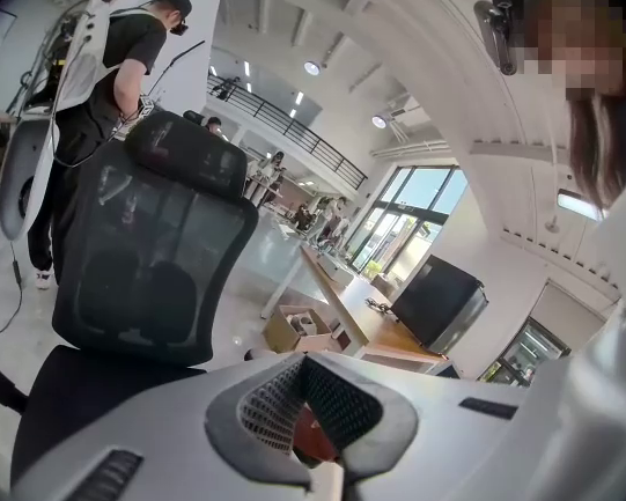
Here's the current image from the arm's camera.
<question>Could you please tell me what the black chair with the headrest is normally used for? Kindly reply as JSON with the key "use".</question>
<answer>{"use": "sitting on"}</answer>
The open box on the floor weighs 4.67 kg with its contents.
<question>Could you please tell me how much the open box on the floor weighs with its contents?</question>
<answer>It weighs 4.67 kg.</answer>
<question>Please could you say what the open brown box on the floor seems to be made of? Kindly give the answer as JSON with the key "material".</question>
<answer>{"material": "cardboard"}</answer>
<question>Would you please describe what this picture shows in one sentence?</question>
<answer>A tilted wide-angle view of a bright, high-ceilinged workspace shows a gripper in the foreground, a black mesh chair, a wooden-topped table, large windows and several people.</answer>
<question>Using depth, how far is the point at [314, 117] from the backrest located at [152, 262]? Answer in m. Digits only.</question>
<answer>7.92</answer>
